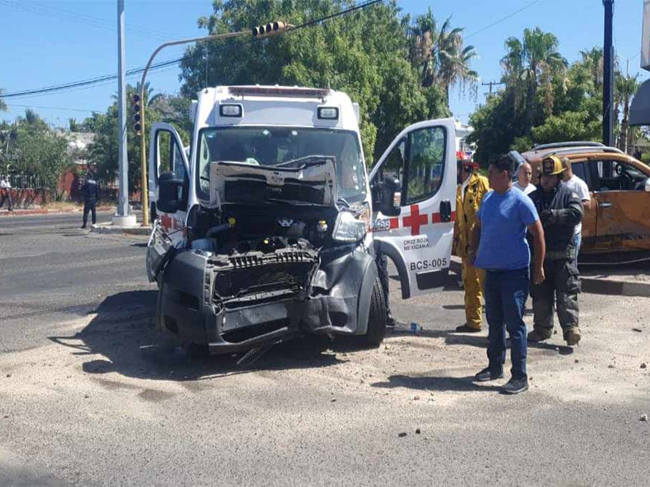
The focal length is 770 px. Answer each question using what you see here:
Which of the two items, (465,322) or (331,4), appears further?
(331,4)

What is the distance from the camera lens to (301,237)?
7.04 m

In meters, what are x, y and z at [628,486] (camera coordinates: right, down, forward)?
(1.64, 1.32, 4.12)

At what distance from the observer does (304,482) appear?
13.8 ft

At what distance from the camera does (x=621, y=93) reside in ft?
123

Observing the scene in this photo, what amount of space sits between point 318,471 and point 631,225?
8036mm

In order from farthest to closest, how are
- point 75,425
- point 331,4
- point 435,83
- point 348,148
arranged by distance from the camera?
point 435,83 → point 331,4 → point 348,148 → point 75,425

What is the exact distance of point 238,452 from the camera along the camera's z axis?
4670 millimetres

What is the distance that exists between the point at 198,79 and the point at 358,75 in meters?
6.72

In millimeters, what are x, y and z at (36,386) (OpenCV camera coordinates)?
(-2274, 1130, 6099)

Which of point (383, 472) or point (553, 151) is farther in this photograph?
point (553, 151)

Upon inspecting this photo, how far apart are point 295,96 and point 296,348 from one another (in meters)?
2.73

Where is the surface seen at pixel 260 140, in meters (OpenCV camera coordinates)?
(-0.67, -1.07, 8.00)

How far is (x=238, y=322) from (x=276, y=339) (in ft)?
1.24

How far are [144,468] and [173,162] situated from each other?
5855 mm

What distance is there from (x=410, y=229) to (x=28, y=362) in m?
3.91

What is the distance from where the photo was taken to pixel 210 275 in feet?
19.8

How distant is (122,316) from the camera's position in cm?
907

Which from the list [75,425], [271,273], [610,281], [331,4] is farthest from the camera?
[331,4]

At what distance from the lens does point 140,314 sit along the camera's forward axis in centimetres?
918

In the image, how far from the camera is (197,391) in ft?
19.5

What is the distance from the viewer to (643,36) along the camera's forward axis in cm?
2084

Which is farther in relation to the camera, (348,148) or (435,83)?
(435,83)
